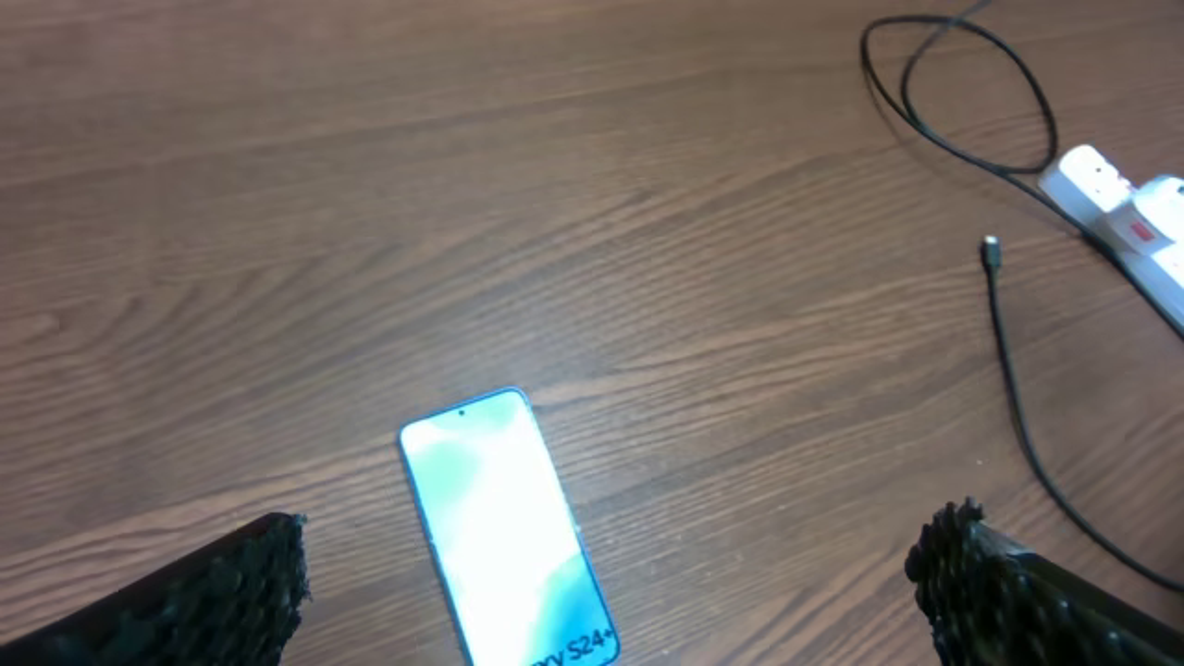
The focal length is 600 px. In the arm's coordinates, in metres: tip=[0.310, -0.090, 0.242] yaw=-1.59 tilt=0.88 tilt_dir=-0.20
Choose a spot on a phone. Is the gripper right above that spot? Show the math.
Phone: pixel (504, 528)
Where the gripper would land: (486, 577)
Offset right in the picture ≈ 0.008 m
Offset up in the picture ≈ 0.025 m
Picture right, in the arm's axes = (cos(yaw), sin(yaw)) = (cos(-1.59), sin(-1.59)) = (-0.019, -1.000)
Picture up, in the arm's axes = (-sin(yaw), cos(yaw)) = (1.000, -0.019)
Move = offset right · picture right + offset up · picture up = 0.008 · (-0.019, -1.000) + 0.025 · (1.000, -0.019) = (0.025, -0.008) m
Goal = tip + move = (0.310, -0.090) + (0.025, -0.008) = (0.335, -0.098) m
Distance to move = √(0.025² + (-0.008)²) = 0.026 m
Lined up (within 0.02 m)? 0.026 ≥ 0.02, so no
